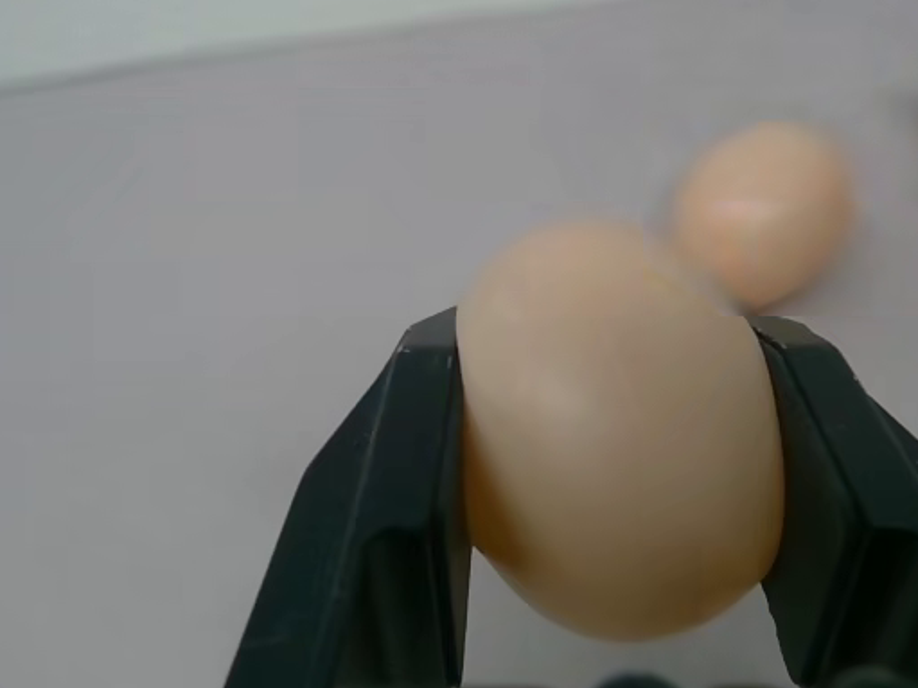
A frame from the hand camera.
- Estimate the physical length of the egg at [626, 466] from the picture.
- 4.6 cm
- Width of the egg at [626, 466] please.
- 3.2 cm
